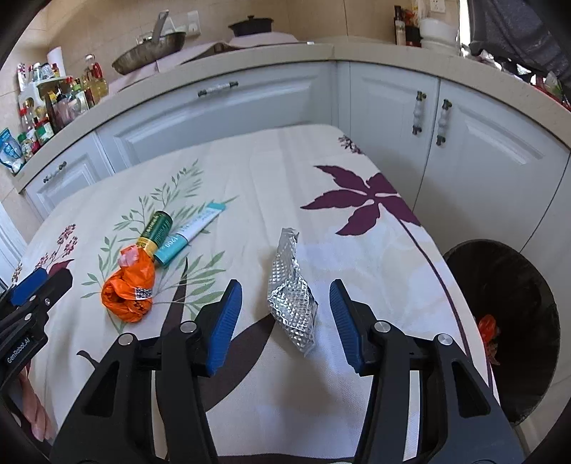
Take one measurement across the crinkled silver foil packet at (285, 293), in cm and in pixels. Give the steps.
Actual size ≈ 2.6 cm
Edges: (267, 298), (309, 287)
Size in the image = √((309 - 267)² + (298 - 287)²) = 43 px
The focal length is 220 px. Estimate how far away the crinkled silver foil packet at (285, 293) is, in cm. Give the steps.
Depth = focal length · actual size / size in the image = 220 · 2.6 / 43 = 13.3 cm
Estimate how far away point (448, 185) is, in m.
0.435
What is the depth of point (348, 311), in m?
0.090
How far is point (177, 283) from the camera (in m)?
0.158
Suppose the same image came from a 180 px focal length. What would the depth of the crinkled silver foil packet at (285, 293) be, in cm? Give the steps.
Depth = focal length · actual size / size in the image = 180 · 2.6 / 43 = 10.9 cm
